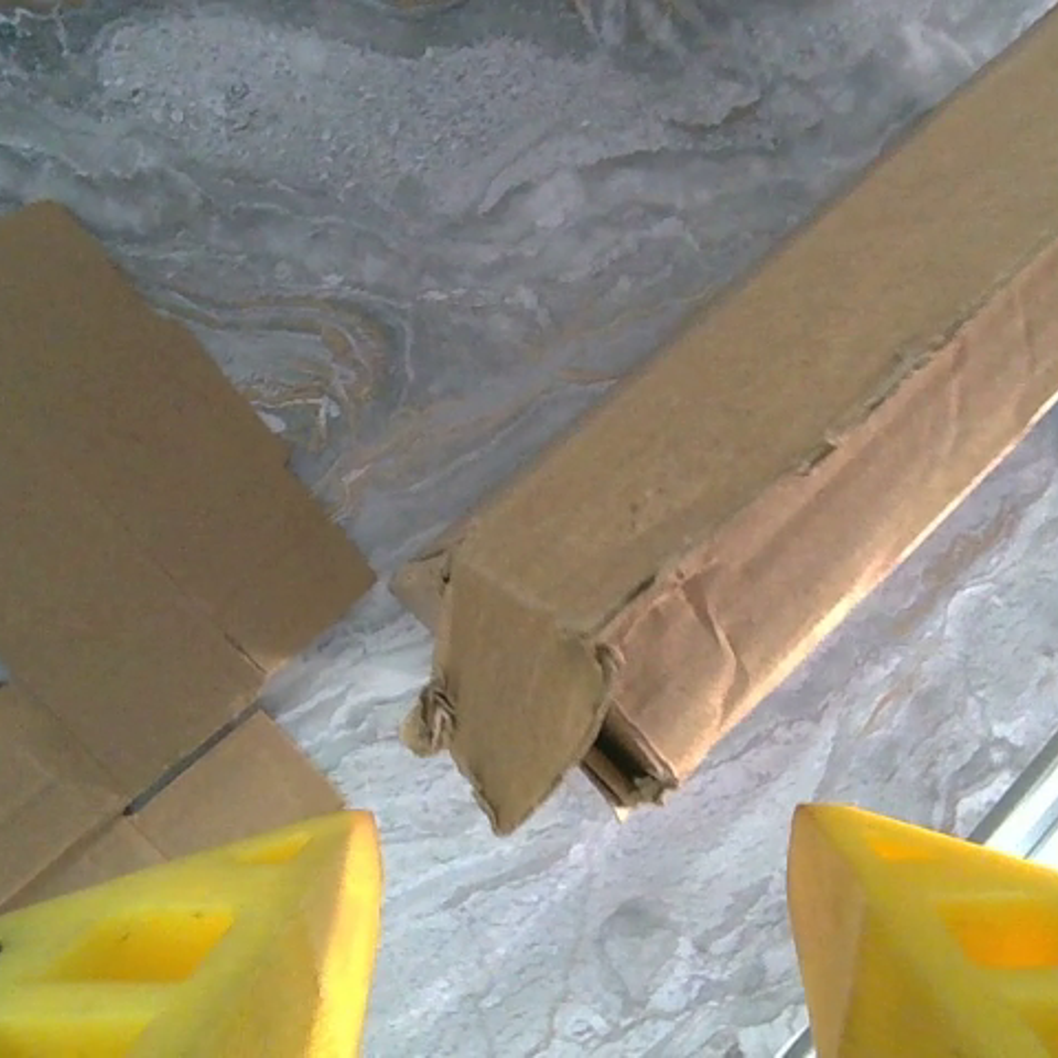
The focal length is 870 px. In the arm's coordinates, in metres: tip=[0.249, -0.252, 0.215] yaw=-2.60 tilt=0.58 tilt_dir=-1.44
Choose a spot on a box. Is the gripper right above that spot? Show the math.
Box: at (95, 552)
Where the gripper would land: (428, 684)
Offset right in the image ≈ -0.101 m
Offset up in the image ≈ 0.043 m
Image right, in the arm's axes = (cos(yaw), sin(yaw)) = (cos(-2.60), sin(-2.60)) = (-0.857, -0.516)
Image up, in the arm's axes = (-sin(yaw), cos(yaw)) = (0.516, -0.857)
Move = offset right · image right + offset up · image up = -0.101 · (-0.857, -0.516) + 0.043 · (0.516, -0.857) = (0.109, 0.015) m
Target = tip + move = (0.249, -0.252) + (0.109, 0.015) = (0.358, -0.237) m
Length of the move = √(0.109² + 0.015²) = 0.110 m
Lined up (within 0.02 m)? 0.110 ≥ 0.02, so no
